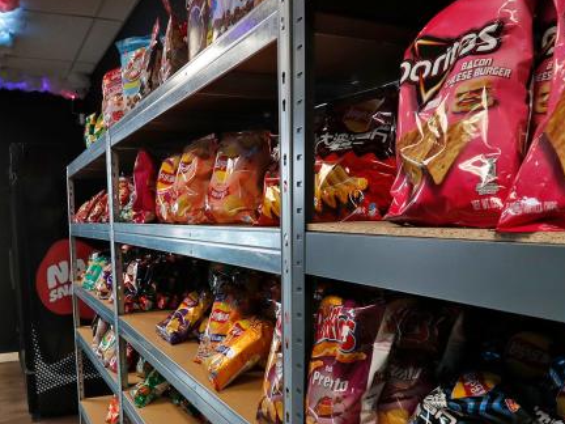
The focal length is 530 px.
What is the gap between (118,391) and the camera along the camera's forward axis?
7.03 ft

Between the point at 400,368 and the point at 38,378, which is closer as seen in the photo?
the point at 400,368

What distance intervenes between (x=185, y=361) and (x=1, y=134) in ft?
16.8

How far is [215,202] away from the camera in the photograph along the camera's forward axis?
1.33 m

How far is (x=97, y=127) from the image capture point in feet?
8.58

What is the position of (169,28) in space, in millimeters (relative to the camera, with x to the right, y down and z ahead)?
(-349, -544, 1660)

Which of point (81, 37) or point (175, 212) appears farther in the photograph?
point (81, 37)

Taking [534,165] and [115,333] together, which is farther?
[115,333]

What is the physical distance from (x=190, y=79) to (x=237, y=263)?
469mm

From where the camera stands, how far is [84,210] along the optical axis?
3.03 metres

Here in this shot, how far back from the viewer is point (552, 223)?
0.52 metres

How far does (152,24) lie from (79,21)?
86 centimetres

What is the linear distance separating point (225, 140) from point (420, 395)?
0.84 metres

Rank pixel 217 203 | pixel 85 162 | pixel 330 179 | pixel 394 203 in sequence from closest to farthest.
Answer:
pixel 394 203, pixel 330 179, pixel 217 203, pixel 85 162

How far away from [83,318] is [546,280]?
13.1ft

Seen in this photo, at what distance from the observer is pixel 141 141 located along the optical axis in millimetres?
2243

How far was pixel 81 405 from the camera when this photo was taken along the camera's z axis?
10.3ft

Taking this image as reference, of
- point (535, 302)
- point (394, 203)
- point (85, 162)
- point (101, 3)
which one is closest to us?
point (535, 302)

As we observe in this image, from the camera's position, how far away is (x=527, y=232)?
0.50 meters

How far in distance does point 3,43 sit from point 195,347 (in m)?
3.56

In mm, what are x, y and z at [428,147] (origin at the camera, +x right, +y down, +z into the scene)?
(180, -77, 692)

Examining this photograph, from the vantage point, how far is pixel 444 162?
2.18 feet

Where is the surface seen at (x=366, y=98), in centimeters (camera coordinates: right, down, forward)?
(16, -22, 109)
